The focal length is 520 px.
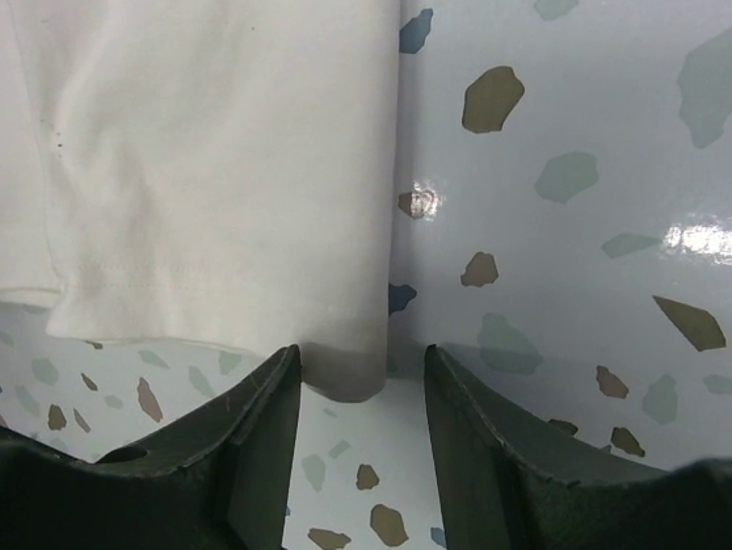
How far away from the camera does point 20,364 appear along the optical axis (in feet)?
0.81

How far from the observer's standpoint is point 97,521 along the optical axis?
4.4 centimetres

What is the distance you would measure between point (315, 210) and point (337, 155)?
0.054 feet

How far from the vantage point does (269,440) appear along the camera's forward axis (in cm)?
9.9

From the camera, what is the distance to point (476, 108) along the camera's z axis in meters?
0.12

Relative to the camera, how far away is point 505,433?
0.273 ft

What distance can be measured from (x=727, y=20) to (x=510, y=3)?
0.136ft

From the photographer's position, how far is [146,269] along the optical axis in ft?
0.55

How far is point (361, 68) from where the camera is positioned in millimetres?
128

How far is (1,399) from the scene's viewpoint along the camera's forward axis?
26.7 cm

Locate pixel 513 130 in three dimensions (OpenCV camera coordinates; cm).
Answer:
(3.4, -3.4, 12.2)

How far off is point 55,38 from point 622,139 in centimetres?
16.1

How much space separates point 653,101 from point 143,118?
0.14 metres

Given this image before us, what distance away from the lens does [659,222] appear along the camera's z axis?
0.12 meters

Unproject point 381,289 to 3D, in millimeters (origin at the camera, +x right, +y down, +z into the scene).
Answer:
(4, 4, 143)

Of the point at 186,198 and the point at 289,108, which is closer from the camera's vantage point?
the point at 289,108

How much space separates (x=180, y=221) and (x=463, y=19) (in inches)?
4.01

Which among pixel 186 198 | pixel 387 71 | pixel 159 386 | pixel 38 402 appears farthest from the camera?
pixel 38 402

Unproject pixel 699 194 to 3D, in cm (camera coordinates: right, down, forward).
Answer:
(7.2, -1.7, 11.0)

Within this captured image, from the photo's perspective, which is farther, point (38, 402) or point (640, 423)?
point (38, 402)

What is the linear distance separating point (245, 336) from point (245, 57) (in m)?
0.08

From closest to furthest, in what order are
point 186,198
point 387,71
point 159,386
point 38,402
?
point 387,71
point 186,198
point 159,386
point 38,402

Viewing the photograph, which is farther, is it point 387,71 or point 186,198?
point 186,198
